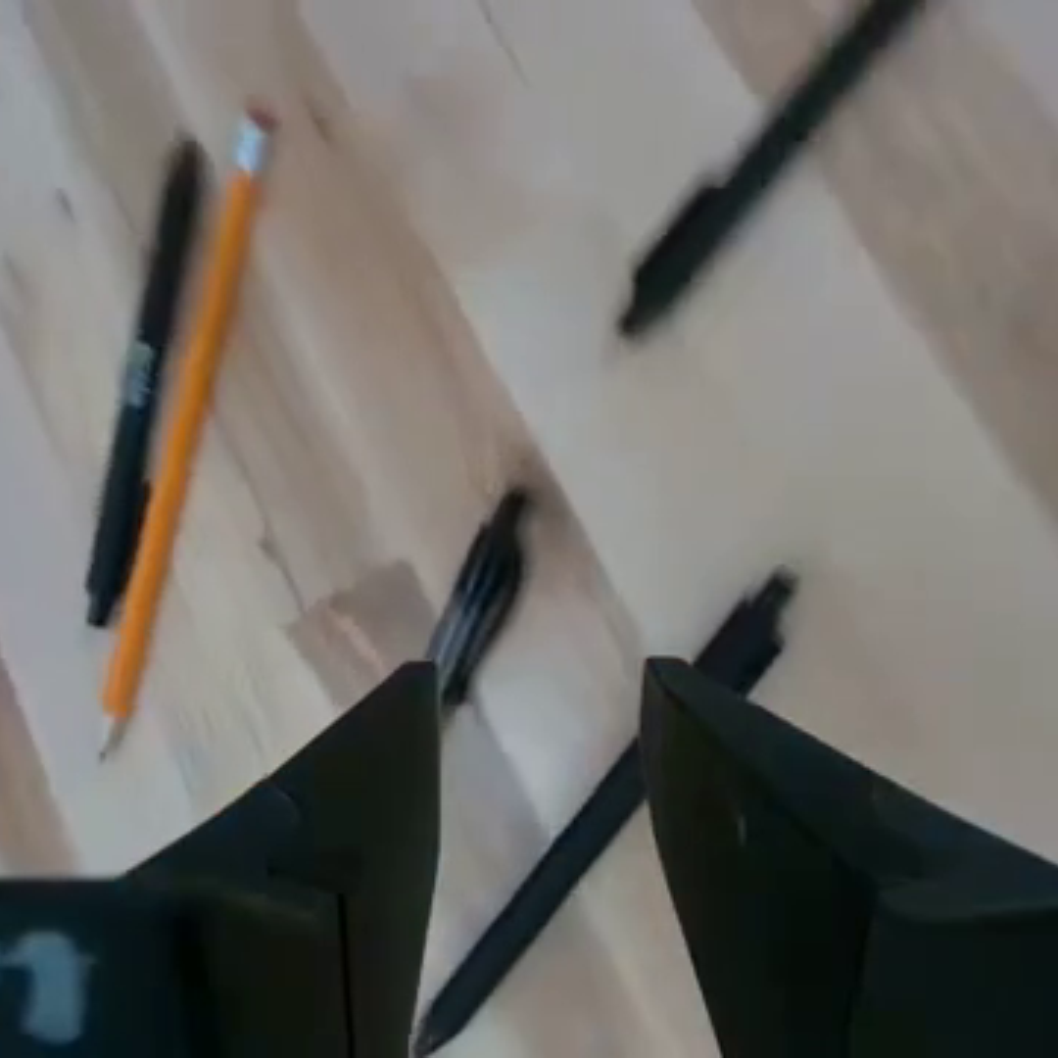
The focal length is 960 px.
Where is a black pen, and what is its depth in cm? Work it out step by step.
Pixel: (124, 480)
Opposite edges: (101, 623), (188, 143)
Apparent size = √((188 − 101)² + (623 − 143)²) = 488 px
True size ≈ 14.3 cm
Depth = focal length × true size ÷ apparent size = 960 × 14.3 ÷ 488 = 28.1 cm
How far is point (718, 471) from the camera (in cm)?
22.1
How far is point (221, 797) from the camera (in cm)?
25.8
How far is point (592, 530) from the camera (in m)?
0.230
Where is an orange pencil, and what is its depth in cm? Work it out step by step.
Pixel: (257, 130)
Opposite edges: (102, 757), (263, 112)
Apparent size = √((263 − 102)² + (757 − 112)²) = 665 px
True size ≈ 19.1 cm
Depth = focal length × true size ÷ apparent size = 960 × 19.1 ÷ 665 = 27.6 cm
